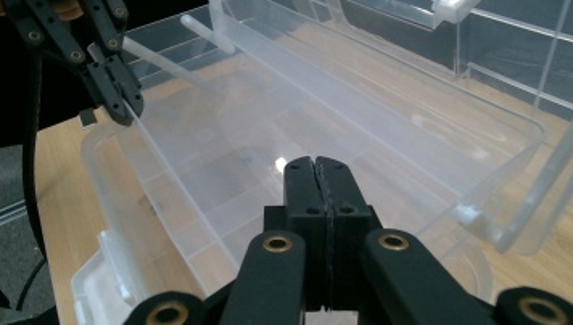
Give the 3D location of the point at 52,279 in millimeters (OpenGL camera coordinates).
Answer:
(-230, -115, -340)

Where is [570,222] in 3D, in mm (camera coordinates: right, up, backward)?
(277, -59, -341)

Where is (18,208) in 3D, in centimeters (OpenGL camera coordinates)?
(-101.0, -17.3, -130.1)

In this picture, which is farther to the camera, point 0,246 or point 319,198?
point 0,246

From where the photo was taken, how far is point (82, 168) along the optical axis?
1.490 ft

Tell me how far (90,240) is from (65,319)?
84mm

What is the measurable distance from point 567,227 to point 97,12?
43.9cm

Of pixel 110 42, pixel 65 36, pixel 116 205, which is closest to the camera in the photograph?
pixel 65 36

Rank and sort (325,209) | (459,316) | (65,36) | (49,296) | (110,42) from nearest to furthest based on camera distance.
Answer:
(459,316), (325,209), (65,36), (110,42), (49,296)

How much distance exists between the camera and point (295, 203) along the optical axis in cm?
8.6

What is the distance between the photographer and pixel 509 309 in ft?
0.18

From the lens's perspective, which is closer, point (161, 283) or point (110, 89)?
point (110, 89)

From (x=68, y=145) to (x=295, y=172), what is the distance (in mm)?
493

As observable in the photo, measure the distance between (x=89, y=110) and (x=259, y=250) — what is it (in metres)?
0.57

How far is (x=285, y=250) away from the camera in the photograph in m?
0.07

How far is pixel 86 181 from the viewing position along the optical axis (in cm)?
43.5

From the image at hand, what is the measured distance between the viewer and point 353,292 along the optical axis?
8.0cm

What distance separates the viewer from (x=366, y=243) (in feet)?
0.23

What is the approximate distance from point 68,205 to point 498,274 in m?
0.46

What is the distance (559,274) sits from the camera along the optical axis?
1.001 ft

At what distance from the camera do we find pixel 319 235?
80 mm

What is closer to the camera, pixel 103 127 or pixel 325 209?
pixel 325 209

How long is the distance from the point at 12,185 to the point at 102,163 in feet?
4.72
